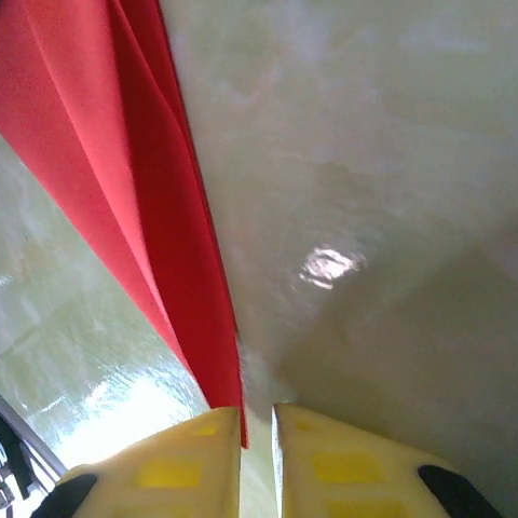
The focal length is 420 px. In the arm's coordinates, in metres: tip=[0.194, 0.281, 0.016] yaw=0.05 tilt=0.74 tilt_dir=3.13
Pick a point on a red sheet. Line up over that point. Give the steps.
Red sheet: pixel (73, 80)
Going straight down, the gripper lands at: (269, 412)
Error right in the picture ~ -0.047 m
Error up in the picture ~ 0.071 m
Picture right, in the arm's axes = (cos(yaw), sin(yaw)) = (cos(0.05), sin(0.05)) = (0.999, 0.050)
Picture up, in the arm's axes = (-sin(yaw), cos(yaw)) = (-0.050, 0.999)
Move = error right * picture right + error up * picture up = -0.047 * (0.999, 0.050) + 0.071 * (-0.050, 0.999) = (-0.051, 0.069) m
Target = tip + move = (0.194, 0.281) + (-0.051, 0.069) = (0.143, 0.350) m
Distance to move = sqrt((-0.051)**2 + 0.069**2) = 0.086 m
Lined up before the move (within 0.02 m)? 0.086 >= 0.02, so no
